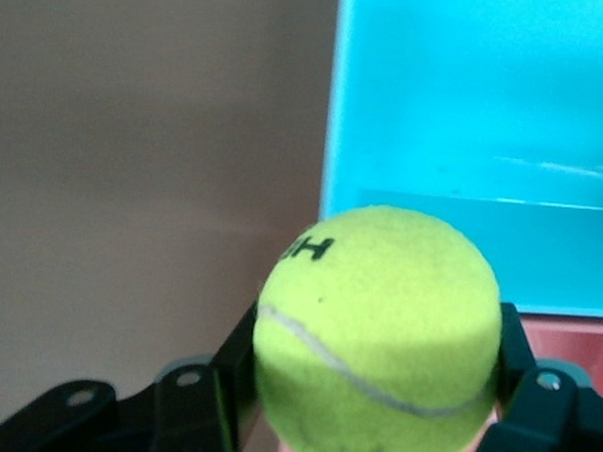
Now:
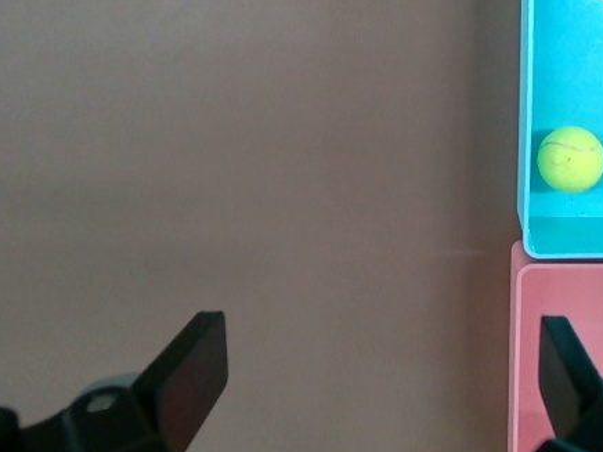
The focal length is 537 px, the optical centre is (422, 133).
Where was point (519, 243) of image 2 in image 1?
hidden
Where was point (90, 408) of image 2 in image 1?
on the gripper
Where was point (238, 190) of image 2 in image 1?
out of view
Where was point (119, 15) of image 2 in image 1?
out of view
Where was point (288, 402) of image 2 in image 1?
out of view
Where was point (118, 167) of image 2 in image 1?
out of view
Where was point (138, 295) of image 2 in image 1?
out of view
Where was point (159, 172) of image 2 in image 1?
out of view
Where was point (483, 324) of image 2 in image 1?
hidden
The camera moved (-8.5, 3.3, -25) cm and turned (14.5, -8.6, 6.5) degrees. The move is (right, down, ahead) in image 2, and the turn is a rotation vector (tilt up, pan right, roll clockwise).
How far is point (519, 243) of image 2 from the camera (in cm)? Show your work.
Same point in image 1: hidden, so can't triangulate
Estimated depth ≈ 56.4 cm
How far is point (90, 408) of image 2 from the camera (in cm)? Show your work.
Same point in image 1: it moves with the camera, so can't triangulate
Estimated depth ≈ 10.3 cm
